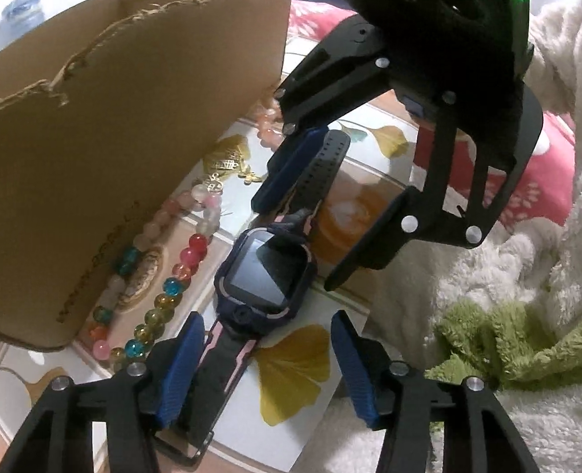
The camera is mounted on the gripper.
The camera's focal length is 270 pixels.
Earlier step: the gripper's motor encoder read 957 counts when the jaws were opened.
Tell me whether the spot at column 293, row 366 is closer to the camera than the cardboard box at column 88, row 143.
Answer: nope
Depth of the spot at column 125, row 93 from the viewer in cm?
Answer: 7.7
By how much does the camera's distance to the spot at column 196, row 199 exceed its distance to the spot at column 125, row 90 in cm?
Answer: 8.0
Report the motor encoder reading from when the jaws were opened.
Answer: 957 counts
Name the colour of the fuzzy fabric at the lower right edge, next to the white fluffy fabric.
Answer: Light green
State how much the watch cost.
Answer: I can't tell the watch's price from the photo.
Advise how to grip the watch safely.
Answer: Grip it gently by the sides of its case or by the strap, avoiding pressure on the screen.
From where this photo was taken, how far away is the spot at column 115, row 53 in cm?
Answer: 6.1
